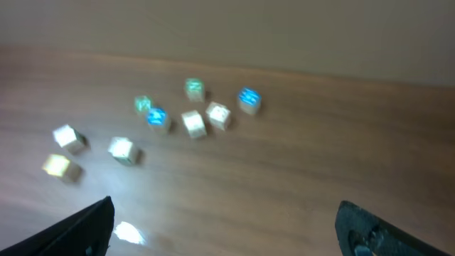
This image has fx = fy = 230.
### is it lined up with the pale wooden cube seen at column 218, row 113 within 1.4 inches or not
No

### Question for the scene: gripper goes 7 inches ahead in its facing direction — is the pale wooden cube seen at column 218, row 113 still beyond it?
Yes

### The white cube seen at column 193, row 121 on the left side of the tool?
Yes

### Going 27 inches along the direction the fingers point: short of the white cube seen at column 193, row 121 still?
No

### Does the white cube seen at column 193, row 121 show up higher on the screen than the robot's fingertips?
Yes

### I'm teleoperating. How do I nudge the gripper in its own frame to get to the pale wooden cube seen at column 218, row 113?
Left 0.6 inches, then down 3.1 inches, then forward 12.6 inches

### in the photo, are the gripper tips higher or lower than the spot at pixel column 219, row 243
Higher

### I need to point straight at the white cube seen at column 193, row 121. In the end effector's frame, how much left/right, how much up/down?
Left 2.3 inches, then down 3.5 inches

